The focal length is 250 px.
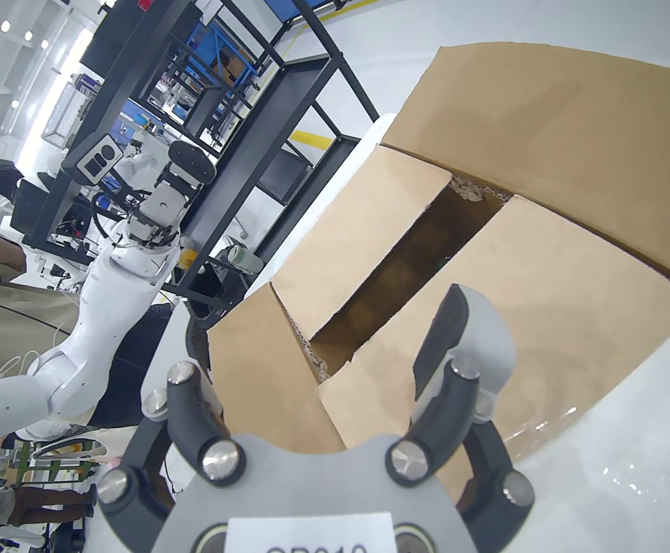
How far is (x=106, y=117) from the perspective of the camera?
48.8 centimetres

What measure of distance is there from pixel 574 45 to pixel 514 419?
1.692 m

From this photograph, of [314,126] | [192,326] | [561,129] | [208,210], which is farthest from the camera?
[314,126]

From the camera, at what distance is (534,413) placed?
14.0 cm

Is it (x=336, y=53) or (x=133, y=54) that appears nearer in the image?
(x=133, y=54)

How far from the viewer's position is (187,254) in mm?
708

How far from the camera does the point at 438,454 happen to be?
60mm

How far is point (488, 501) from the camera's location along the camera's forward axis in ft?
0.197

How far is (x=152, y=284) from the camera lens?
43.0 cm

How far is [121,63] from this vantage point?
0.442m

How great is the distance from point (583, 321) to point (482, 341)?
12.0 centimetres

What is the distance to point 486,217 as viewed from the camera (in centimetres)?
24.2

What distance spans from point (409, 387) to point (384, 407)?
1.00 inches

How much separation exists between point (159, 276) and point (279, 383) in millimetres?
310

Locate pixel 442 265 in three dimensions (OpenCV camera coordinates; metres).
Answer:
(0.166, -0.017, 0.360)

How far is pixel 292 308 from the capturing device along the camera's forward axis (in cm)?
30.6

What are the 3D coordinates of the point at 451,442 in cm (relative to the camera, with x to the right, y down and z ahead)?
(3.1, 4.1, 6.2)

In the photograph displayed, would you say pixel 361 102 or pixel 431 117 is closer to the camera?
pixel 431 117

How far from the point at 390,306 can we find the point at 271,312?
0.593 ft

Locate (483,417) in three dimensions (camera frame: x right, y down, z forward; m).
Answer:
(0.049, 0.043, 0.076)

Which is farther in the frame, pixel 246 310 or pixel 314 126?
pixel 314 126

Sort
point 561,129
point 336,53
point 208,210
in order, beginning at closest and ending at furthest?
point 561,129, point 336,53, point 208,210

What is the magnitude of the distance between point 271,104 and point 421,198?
794 mm
